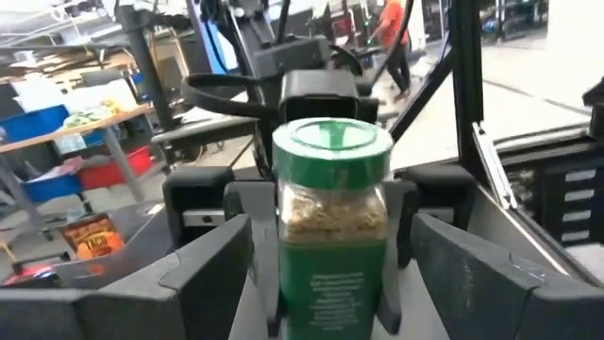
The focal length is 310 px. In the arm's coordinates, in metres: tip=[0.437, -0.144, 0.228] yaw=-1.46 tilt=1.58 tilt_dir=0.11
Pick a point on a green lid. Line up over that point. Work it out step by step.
Green lid: pixel (332, 150)
Where the gripper would land: (333, 226)
Offset right in the picture: about 0.004 m
Offset up in the picture: about -0.002 m
Picture right, in the arm's axes = (cos(yaw), sin(yaw)) = (cos(-1.46), sin(-1.46)) = (0.111, -0.994)
Picture up, in the arm's axes = (-sin(yaw), cos(yaw)) = (0.994, 0.111)
Move = offset right * picture right + offset up * picture up = 0.004 * (0.111, -0.994) + (-0.002) * (0.994, 0.111) = (-0.002, -0.004) m
Goal = tip + move = (0.437, -0.144) + (-0.002, -0.004) = (0.435, -0.148) m
Distance to move = sqrt((-0.002)^2 + (-0.004)^2) = 0.004 m
Lined up before the move (within 0.02 m)? 0.004 < 0.02, so yes
